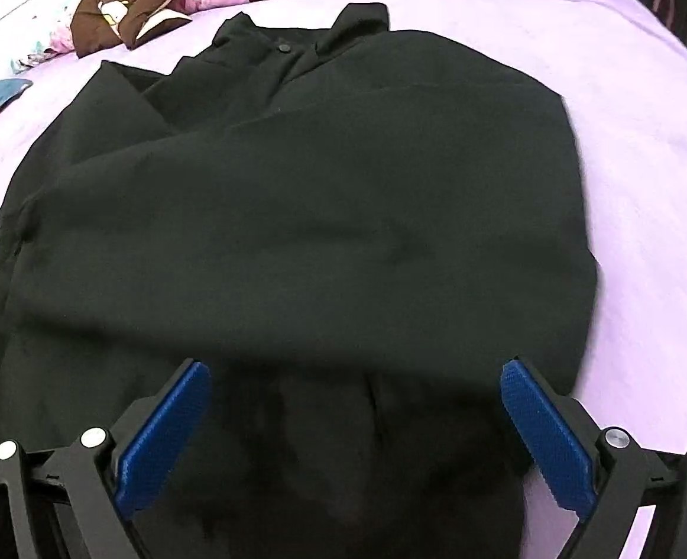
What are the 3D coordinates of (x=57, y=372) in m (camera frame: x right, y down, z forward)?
(-0.185, 0.063, 0.176)

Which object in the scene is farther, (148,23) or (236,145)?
(148,23)

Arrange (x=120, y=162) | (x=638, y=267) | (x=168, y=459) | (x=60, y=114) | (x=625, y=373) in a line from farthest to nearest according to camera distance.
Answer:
1. (x=60, y=114)
2. (x=120, y=162)
3. (x=638, y=267)
4. (x=625, y=373)
5. (x=168, y=459)

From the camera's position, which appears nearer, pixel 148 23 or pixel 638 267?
pixel 638 267

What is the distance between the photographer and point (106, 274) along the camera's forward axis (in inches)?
8.59

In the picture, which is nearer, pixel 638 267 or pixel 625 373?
pixel 625 373

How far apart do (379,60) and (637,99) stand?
0.919 ft

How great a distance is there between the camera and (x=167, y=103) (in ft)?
1.09

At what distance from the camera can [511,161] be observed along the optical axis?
0.22m

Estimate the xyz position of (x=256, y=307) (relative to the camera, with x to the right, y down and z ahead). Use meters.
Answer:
(-0.039, 0.013, 0.162)

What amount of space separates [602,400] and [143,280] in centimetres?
27.3

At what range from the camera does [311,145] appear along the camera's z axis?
0.26m

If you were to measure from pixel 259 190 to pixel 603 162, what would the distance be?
0.26 meters

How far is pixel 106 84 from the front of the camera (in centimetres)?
32.7

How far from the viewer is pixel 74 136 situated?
30.6 cm

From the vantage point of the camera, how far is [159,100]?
333 millimetres

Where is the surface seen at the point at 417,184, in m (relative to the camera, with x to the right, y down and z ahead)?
(0.046, -0.058, 0.216)

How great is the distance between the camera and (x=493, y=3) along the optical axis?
17.80 inches

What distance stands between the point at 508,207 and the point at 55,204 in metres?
0.38

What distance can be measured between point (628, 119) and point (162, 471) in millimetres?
407

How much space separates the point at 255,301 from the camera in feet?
0.54

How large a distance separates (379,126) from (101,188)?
9.51 inches

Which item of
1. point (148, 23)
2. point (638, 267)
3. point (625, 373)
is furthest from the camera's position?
point (148, 23)
